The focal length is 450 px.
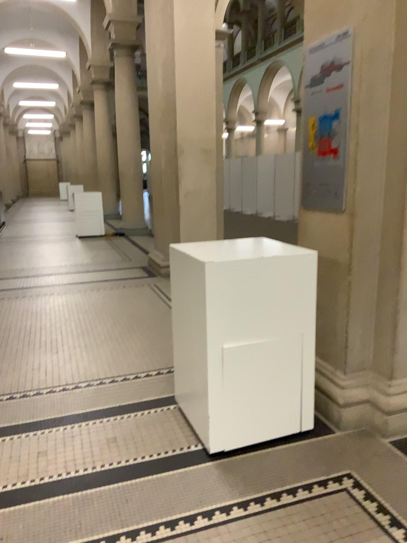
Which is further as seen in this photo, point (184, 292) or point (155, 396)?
point (155, 396)

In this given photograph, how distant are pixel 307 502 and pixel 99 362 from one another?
6.36ft

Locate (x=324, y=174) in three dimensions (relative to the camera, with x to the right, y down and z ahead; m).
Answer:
(0.67, -0.54, 2.53)

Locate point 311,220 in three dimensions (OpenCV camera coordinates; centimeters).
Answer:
(64, -29, 269)

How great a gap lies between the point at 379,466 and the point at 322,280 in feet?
3.42

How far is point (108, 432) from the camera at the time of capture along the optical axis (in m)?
2.48

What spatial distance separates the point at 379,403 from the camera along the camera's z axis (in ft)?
7.93

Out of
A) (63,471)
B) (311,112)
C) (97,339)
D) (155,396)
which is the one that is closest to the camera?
(63,471)

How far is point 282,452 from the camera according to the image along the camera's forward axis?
229 centimetres

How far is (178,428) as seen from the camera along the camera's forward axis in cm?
249

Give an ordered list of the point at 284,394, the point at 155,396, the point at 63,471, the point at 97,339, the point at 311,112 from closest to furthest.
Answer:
the point at 63,471, the point at 284,394, the point at 311,112, the point at 155,396, the point at 97,339

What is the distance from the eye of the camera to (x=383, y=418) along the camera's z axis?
2404 mm

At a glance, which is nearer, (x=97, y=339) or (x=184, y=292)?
(x=184, y=292)

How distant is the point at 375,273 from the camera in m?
2.43

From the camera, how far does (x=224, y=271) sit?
6.86 feet

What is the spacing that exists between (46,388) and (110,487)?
1158mm

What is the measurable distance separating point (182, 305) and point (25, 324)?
246cm

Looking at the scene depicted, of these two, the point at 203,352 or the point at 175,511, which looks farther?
the point at 203,352

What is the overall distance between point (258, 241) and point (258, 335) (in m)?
0.46

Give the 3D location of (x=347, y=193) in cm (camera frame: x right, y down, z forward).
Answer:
(74, -40, 234)

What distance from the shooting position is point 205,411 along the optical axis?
2.24 metres

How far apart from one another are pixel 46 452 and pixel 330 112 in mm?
2321

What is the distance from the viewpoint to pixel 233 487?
2.02 metres
